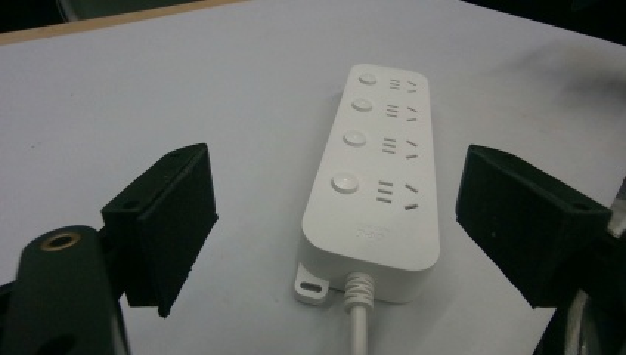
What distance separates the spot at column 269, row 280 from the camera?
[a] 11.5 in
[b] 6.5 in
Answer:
b
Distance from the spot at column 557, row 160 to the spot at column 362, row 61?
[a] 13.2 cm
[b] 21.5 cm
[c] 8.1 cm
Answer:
b
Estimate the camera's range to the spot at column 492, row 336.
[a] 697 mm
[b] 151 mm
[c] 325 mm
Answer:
b
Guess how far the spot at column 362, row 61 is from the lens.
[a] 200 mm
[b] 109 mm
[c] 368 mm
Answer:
c
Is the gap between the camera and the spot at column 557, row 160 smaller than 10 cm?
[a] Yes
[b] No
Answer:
b
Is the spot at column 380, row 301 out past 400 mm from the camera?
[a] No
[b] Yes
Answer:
a
